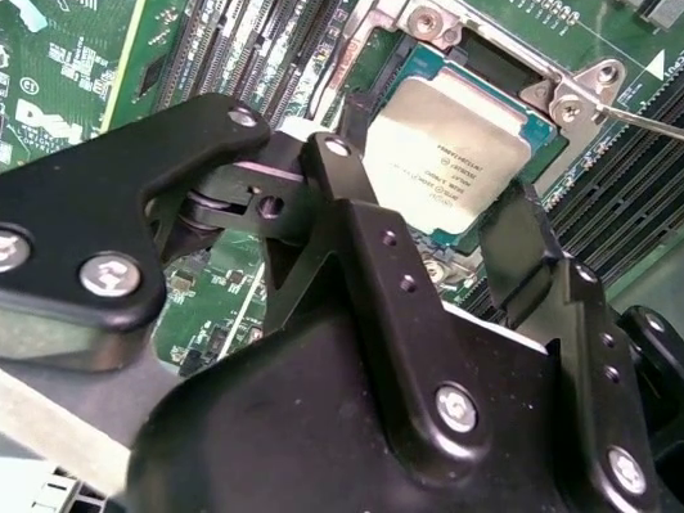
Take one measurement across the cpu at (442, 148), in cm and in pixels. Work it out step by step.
True size ~ 4.4 cm
Edges: (378, 111), (506, 186)
Apparent size = sqrt((506 - 378)**2 + (186 - 111)**2) = 148 px
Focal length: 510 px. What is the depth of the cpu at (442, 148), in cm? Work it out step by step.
Depth = focal length * true size / apparent size = 510 * 4.4 / 148 = 15.2 cm
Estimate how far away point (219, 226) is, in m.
0.107
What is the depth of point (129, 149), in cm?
8.2
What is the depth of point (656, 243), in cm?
17.0
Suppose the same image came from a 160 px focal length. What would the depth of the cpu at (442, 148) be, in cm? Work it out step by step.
Depth = focal length * true size / apparent size = 160 * 4.4 / 148 = 4.8 cm
